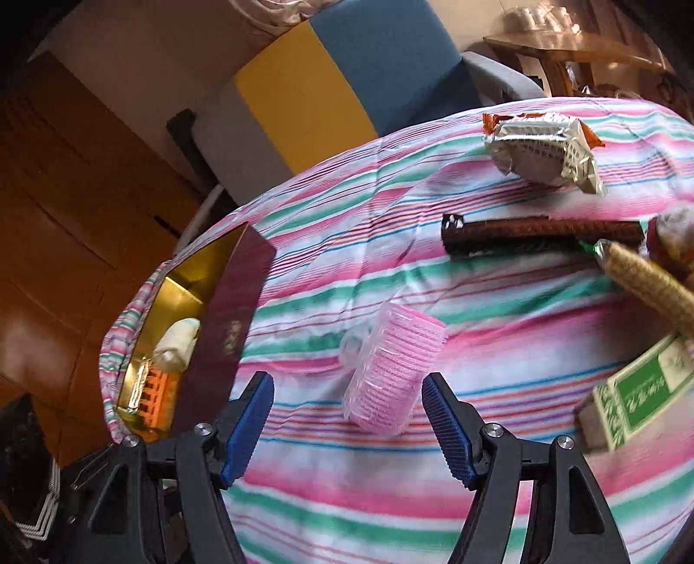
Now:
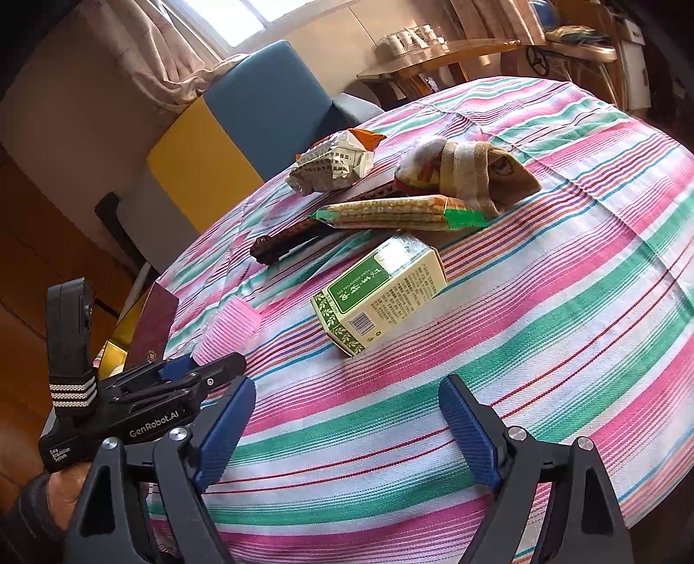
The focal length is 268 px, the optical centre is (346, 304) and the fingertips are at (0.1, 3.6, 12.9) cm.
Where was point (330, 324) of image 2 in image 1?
[617, 440]
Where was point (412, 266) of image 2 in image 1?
[683, 391]
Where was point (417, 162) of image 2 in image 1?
[687, 238]
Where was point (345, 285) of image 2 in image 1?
[633, 388]
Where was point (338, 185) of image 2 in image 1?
[555, 183]
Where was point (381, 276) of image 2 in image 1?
[663, 392]
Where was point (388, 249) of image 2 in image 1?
[667, 355]
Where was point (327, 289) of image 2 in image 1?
[613, 383]
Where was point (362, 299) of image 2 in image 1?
[647, 417]
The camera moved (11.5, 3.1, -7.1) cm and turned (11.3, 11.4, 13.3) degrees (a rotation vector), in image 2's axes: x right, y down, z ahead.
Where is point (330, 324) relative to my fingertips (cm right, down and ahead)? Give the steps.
Same point in image 1: (617, 440)
Lens distortion: too large to triangulate
Depth by eye ≈ 13.5 cm
Right of the camera = (x − centre x) × depth ÷ focal length = (330 − 346) × 13.5 ÷ 268 = -0.8 cm
Down from the camera = (y − centre y) × depth ÷ focal length = (324 − 304) × 13.5 ÷ 268 = 1.0 cm
Offset = (right, down, depth) − fingertips = (-0.8, 1.0, 13.5) − (0.1, 3.6, 12.9) = (-0.9, -2.6, 0.6) cm
Between the fingers? no
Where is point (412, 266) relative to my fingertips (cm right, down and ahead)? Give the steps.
Same point in image 1: (683, 391)
Lens distortion: too large to triangulate
Depth by eye ≈ 12.9 cm
Right of the camera = (x − centre x) × depth ÷ focal length = (412 − 346) × 12.9 ÷ 268 = 3.2 cm
Down from the camera = (y − centre y) × depth ÷ focal length = (266 − 304) × 12.9 ÷ 268 = -1.8 cm
Offset = (right, down, depth) − fingertips = (3.2, -1.8, 12.9) − (0.1, 3.6, 12.9) = (3.1, -5.4, 0.0) cm
Between the fingers? no
